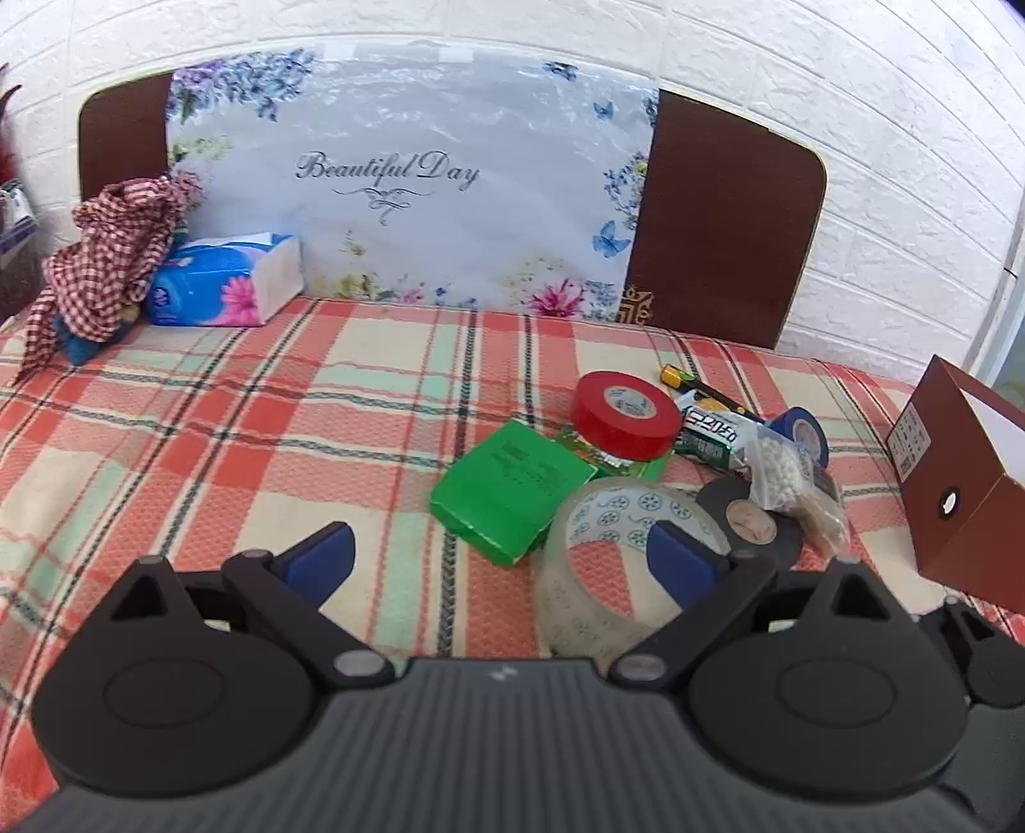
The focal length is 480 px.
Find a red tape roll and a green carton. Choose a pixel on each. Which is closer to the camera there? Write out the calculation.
Red tape roll: at (621, 414), depth ≈ 28.9 cm
Green carton: at (500, 498), depth ≈ 23.7 cm
Comparison: 23.7 < 28.9
Closer: green carton
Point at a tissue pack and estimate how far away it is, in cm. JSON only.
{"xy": [229, 282], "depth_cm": 34.8}
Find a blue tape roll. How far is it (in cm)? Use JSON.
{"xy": [795, 423], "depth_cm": 31.9}
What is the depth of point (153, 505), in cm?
21.6
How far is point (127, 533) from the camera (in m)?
0.197
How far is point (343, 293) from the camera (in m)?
0.461
